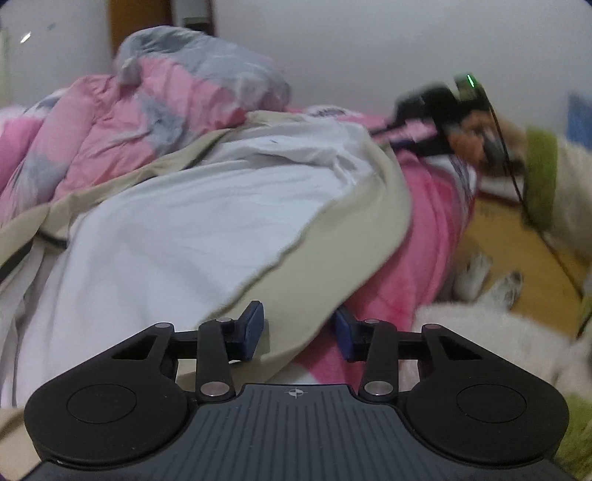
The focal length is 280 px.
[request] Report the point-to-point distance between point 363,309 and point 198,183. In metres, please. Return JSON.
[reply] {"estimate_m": 0.318}
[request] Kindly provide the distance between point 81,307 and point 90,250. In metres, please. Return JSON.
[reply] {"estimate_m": 0.115}
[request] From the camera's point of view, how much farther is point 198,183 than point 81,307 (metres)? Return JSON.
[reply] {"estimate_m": 0.198}
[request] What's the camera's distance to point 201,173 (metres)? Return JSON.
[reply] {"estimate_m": 0.415}
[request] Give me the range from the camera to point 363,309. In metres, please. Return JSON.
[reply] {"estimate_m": 0.186}
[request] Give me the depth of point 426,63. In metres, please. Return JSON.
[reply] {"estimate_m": 1.075}
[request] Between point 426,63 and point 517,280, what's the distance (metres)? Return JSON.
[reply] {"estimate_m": 1.115}
